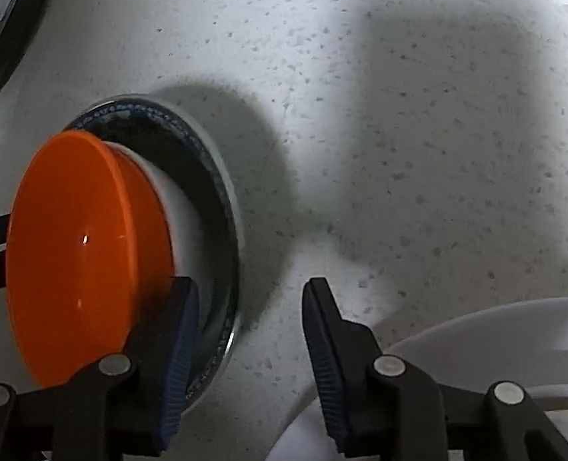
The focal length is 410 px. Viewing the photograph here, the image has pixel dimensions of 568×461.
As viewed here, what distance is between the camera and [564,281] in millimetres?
117

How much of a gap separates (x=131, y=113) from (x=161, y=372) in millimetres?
115

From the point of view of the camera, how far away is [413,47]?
14.5cm

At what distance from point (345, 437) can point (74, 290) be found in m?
0.155

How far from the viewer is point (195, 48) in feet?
0.625

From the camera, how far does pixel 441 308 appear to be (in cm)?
13.7

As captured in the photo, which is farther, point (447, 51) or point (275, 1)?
point (275, 1)

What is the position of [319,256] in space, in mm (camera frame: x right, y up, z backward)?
(14, -10, -157)

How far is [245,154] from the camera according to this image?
0.569ft

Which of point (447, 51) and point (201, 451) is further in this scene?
point (201, 451)

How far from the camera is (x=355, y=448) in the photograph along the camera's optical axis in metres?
0.072

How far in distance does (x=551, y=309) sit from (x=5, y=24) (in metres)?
0.386

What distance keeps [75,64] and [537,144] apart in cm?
27.5

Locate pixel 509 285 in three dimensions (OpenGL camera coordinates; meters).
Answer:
(0.080, -0.021, -0.127)

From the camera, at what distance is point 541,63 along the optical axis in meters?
0.122

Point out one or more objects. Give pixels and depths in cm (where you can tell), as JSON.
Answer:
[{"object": "plate", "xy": [225, 204]}, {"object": "orange bowl", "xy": [85, 257], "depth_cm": 17.9}]

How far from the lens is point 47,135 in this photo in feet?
0.794

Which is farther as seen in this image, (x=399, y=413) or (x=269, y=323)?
(x=269, y=323)
